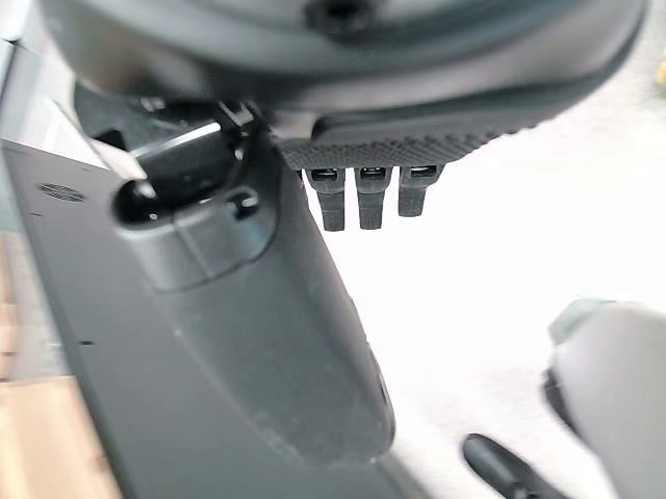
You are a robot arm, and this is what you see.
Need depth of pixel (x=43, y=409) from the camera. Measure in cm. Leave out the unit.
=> 37.0
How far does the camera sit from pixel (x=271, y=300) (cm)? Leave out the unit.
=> 6.1
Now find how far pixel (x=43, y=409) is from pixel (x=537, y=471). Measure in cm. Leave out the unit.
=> 65.9
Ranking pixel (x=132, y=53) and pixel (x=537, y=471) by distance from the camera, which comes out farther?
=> pixel (x=537, y=471)
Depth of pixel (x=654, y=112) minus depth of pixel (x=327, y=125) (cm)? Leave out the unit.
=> 34.2
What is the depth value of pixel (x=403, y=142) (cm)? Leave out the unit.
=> 6.6
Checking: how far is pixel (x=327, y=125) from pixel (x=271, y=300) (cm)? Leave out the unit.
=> 3.4
